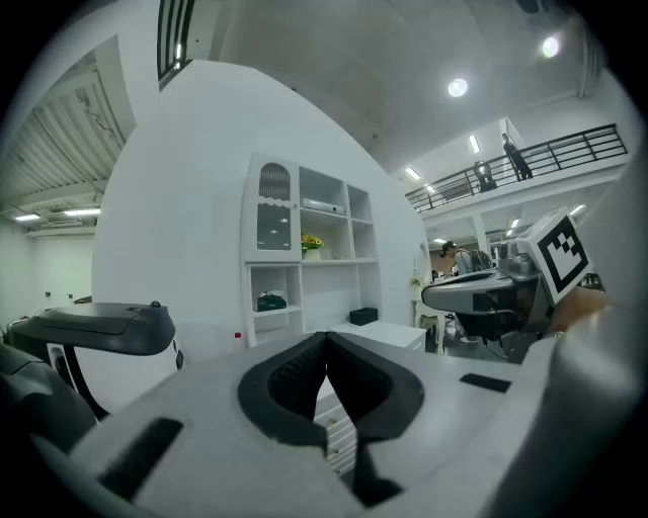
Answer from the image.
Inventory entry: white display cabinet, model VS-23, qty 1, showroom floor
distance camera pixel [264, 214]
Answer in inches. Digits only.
29.4
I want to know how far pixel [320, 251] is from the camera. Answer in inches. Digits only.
47.2
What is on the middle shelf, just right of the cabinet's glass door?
Yellow flowers in a pot
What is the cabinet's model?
VS-23
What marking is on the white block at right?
A black square marker with white squares inside
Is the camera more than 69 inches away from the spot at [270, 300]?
no
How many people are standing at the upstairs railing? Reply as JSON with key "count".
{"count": 2}
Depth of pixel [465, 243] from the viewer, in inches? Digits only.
166.8
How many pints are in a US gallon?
8 pints
